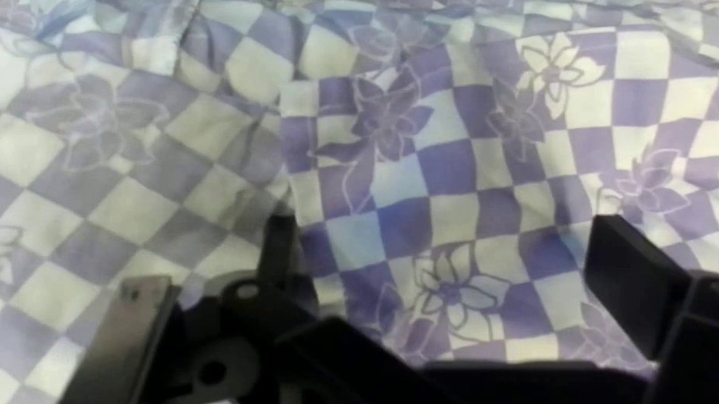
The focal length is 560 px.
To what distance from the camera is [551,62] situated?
17.6 cm

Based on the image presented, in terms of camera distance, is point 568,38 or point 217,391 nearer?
point 217,391

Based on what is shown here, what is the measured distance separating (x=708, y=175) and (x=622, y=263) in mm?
69

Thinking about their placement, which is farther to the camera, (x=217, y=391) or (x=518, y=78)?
(x=518, y=78)

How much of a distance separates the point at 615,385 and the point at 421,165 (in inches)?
3.17

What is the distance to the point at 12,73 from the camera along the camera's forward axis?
0.152 m

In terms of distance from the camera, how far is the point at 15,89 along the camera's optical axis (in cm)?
15.1

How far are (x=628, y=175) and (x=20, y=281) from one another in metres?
0.176

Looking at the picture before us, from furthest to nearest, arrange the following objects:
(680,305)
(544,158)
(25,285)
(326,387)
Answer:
(544,158), (25,285), (680,305), (326,387)

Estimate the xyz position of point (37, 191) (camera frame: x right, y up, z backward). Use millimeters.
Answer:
(-84, 3, -145)

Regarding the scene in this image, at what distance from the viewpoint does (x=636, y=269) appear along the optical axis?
132 millimetres

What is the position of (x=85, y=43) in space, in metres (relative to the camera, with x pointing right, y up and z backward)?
(-0.078, 0.045, -0.157)

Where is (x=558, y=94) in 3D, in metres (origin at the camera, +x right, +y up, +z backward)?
(0.062, 0.033, -0.175)

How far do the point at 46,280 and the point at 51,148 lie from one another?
0.034m

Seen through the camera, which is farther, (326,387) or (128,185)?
(128,185)

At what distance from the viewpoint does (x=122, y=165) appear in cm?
14.7

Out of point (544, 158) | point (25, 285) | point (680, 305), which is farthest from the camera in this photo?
point (544, 158)

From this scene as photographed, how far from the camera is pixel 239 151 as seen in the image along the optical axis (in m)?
0.156

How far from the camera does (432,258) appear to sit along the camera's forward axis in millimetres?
156

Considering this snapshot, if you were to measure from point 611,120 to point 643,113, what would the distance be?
11mm

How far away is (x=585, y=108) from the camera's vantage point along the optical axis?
0.176m

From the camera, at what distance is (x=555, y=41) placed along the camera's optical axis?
6.95 inches

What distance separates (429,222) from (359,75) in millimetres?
48
